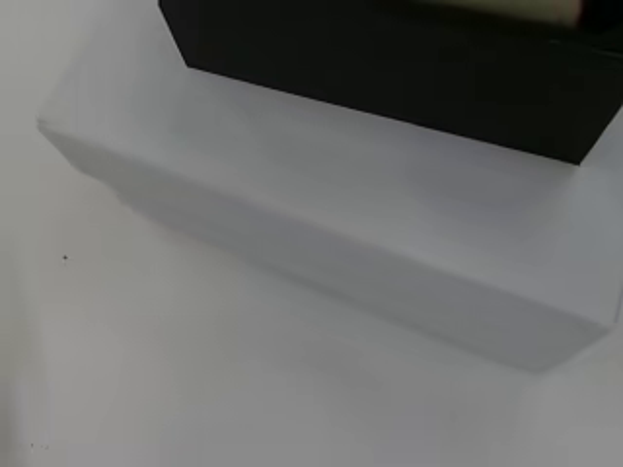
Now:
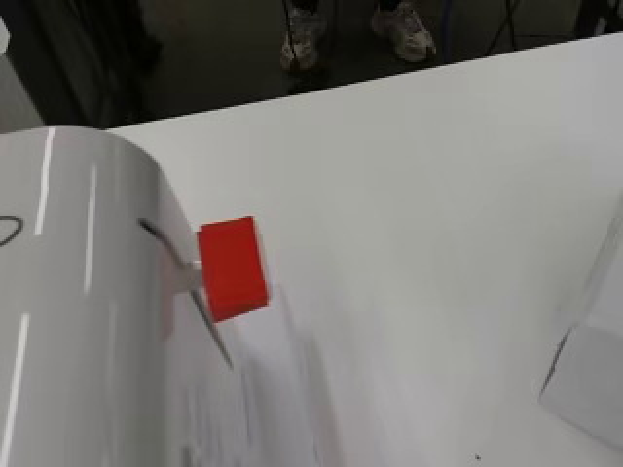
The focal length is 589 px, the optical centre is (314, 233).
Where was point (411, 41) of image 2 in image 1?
out of view
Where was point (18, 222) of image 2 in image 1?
out of view
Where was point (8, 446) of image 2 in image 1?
out of view
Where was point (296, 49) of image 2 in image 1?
out of view
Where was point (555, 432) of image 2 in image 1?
[128, 224]
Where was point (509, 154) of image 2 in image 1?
out of view
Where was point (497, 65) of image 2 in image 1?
out of view
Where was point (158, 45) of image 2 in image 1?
out of view
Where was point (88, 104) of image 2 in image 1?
out of view
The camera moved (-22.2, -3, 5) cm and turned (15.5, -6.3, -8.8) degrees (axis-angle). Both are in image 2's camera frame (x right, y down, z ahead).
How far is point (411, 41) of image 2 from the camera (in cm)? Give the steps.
Same point in image 1: out of view, so can't triangulate
Estimated depth ≈ 178.2 cm
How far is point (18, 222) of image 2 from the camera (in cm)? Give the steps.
Same point in image 1: out of view, so can't triangulate
Estimated depth ≈ 15.4 cm
